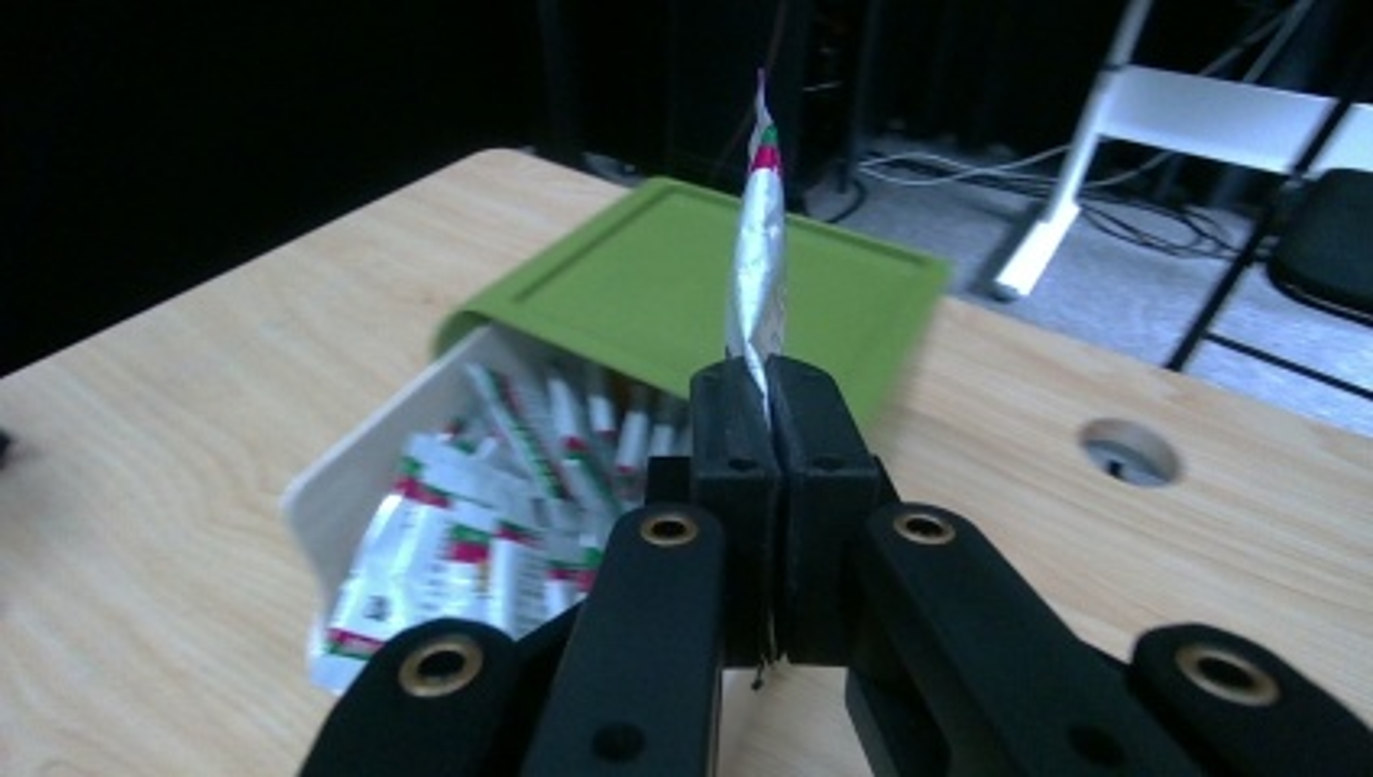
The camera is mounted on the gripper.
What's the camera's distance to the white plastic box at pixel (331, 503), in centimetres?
Approximately 21.8 cm.
